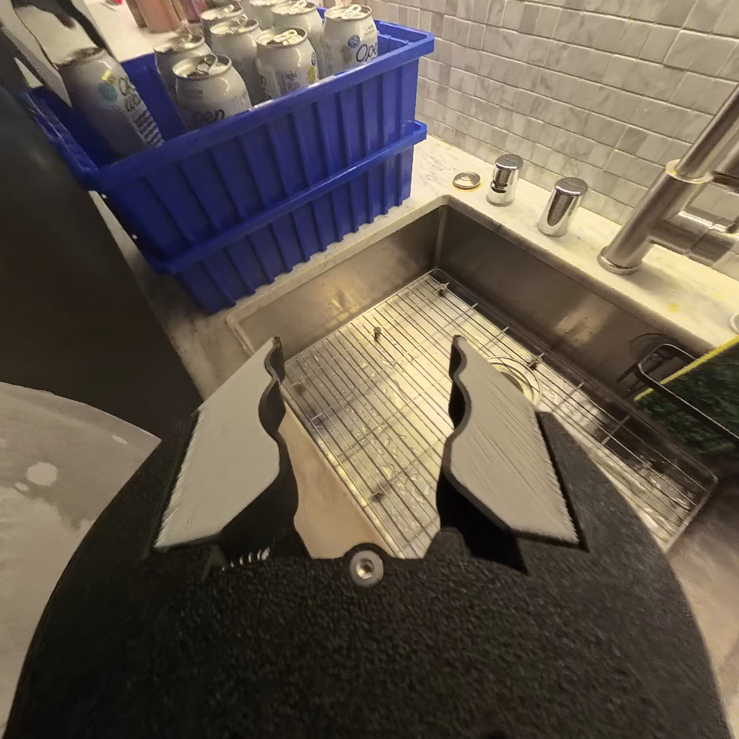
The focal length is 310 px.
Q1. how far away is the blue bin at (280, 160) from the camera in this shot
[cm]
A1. approx. 34.5 centimetres

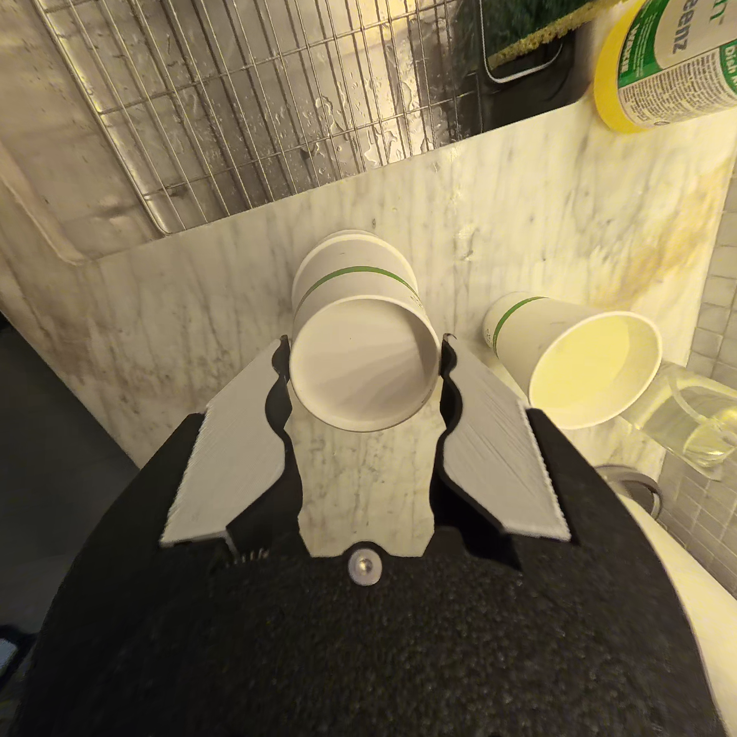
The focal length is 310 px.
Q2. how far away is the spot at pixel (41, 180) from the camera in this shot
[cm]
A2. approx. 33.8 centimetres

